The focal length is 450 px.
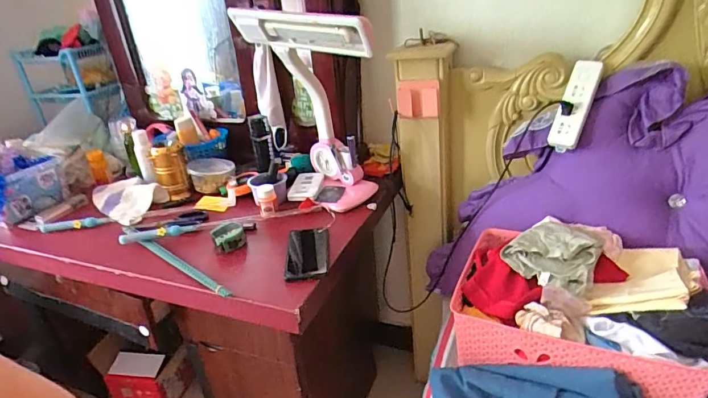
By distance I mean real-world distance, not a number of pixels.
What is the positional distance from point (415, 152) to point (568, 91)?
1.290ft

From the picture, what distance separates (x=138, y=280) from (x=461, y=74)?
80.0 cm

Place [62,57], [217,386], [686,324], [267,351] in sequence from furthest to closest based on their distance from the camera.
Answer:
[62,57]
[217,386]
[267,351]
[686,324]

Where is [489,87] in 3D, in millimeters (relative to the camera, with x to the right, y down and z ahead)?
(303, -250, 998)

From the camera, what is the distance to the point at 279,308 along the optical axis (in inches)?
28.39

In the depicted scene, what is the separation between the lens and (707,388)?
64.8cm

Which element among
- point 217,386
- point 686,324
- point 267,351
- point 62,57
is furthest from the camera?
point 62,57

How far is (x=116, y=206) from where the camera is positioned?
1.078 meters

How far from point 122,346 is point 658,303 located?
148.2 centimetres

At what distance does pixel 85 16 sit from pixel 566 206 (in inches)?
57.82

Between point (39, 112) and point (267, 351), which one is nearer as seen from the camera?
point (267, 351)

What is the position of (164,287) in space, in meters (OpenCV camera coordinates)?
(-0.347, 0.162, 0.820)

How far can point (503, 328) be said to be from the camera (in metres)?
0.751

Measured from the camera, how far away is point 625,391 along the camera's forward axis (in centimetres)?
68.6

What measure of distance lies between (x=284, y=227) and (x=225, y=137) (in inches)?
16.61

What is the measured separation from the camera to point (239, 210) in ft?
3.321

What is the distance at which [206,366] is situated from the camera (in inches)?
41.83

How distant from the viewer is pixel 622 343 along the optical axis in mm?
699

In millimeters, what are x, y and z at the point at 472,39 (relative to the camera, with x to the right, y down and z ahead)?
(264, -357, 1000)

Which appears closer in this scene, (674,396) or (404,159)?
(674,396)

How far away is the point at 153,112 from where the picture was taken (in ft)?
4.518

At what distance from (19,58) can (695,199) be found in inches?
73.78
